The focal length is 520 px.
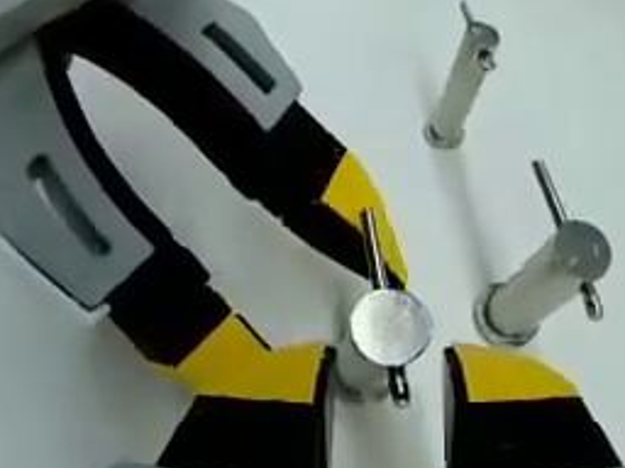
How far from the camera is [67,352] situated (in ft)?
0.574

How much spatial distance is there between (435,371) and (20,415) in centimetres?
15.3

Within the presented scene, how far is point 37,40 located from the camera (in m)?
0.099

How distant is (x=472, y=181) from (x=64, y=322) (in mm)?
177

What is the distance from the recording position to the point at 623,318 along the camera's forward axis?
187mm

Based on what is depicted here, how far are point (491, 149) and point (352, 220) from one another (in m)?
0.107

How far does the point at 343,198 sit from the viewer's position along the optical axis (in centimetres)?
14.8

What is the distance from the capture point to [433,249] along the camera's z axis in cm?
20.1

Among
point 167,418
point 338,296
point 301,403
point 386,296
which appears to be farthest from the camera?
point 338,296

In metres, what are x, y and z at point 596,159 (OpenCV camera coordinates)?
(0.138, -0.031, 0.223)

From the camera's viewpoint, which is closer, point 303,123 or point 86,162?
point 86,162

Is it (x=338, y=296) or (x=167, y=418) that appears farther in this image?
(x=338, y=296)

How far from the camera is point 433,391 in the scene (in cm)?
17.6

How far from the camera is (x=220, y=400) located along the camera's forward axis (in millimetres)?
95

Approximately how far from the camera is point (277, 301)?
0.189m

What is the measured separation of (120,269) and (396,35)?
0.202 m

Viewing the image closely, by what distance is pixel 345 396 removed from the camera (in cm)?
17.5

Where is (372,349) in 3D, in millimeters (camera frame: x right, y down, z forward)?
(13, 27, 118)

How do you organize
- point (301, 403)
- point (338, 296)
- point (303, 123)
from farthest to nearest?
point (338, 296)
point (303, 123)
point (301, 403)

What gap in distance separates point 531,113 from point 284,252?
139 mm

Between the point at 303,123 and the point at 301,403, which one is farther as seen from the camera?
the point at 303,123

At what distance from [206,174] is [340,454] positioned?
122 millimetres

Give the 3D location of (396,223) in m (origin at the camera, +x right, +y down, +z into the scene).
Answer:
(0.033, -0.004, 0.205)
